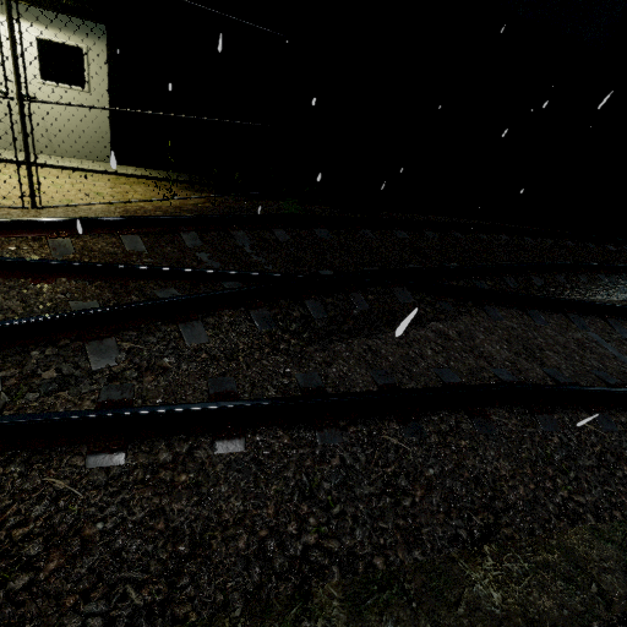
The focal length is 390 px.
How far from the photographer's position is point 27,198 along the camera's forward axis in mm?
6172

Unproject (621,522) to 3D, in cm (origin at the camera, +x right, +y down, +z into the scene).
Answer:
(245, 165, 307)

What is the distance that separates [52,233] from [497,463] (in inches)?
206

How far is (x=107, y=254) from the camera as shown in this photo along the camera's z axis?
470 centimetres

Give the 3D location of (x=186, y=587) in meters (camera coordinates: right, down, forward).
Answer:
(-0.65, 1.41, 2.19)

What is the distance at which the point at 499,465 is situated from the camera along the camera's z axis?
125 inches

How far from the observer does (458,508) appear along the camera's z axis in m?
2.83

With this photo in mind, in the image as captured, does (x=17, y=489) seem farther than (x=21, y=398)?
No

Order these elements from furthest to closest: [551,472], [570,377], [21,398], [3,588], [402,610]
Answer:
[570,377] > [551,472] > [21,398] > [402,610] > [3,588]

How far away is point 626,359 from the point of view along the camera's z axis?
5122mm

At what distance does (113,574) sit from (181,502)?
1.46 feet

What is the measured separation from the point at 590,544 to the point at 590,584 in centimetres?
33

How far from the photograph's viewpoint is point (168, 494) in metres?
2.51

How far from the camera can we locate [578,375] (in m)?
4.52

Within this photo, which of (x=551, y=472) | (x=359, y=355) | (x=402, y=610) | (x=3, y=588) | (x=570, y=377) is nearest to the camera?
(x=3, y=588)

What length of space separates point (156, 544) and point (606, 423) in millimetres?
4089

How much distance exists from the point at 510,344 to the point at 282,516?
3.65 metres

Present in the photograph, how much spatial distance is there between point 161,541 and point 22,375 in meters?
1.64

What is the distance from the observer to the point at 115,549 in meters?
2.25

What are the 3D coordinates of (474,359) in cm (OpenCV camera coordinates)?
(185, 51, 440)

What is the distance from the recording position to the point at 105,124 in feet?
26.0

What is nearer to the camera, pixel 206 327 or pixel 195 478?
pixel 195 478

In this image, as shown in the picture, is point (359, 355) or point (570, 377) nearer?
point (359, 355)
